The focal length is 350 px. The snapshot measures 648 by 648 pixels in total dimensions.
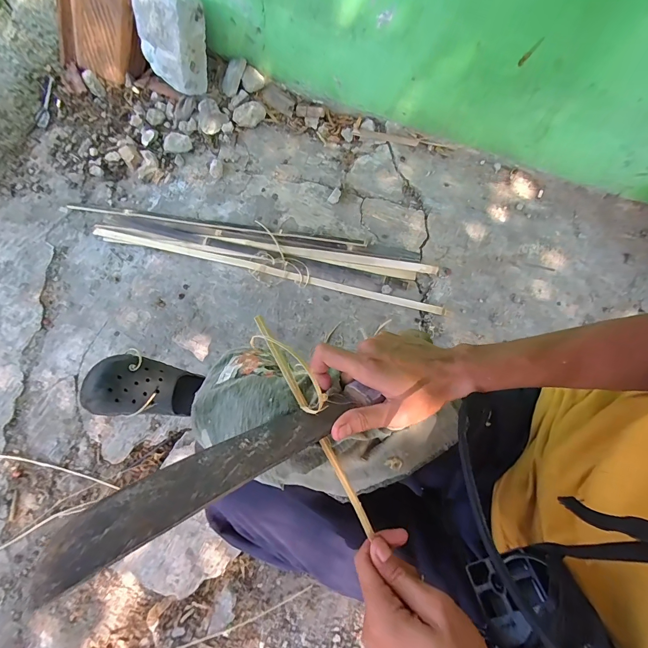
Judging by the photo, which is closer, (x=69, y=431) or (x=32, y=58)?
(x=69, y=431)

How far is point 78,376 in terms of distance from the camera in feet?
2.872

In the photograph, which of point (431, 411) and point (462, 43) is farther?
point (462, 43)

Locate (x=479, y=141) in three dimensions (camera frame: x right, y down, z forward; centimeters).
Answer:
(46.5, -54.5, 103.6)

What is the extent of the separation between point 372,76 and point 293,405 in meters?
1.072

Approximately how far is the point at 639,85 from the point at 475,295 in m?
0.562

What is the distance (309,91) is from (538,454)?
125.3 centimetres

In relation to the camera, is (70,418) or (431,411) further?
(70,418)

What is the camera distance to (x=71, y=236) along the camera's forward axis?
1023mm

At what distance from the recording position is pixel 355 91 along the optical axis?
108.6cm

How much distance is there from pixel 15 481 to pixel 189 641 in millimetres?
531

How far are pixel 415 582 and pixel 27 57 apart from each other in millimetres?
1767

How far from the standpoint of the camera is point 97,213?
103.3 cm

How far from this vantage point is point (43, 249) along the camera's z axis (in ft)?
3.313

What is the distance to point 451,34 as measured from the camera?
86.2 cm

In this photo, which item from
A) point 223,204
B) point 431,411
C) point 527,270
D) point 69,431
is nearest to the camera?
point 431,411

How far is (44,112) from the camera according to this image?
116.7 cm

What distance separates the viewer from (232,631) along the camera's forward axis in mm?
700

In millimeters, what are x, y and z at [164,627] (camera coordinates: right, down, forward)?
(-322, 613, 700)

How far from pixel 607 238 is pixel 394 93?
74.5 centimetres

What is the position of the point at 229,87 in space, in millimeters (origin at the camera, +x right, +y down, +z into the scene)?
(-325, -814, 1193)

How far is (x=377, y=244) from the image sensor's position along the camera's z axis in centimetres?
98.1

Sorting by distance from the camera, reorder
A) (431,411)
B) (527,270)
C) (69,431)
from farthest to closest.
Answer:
(527,270)
(69,431)
(431,411)
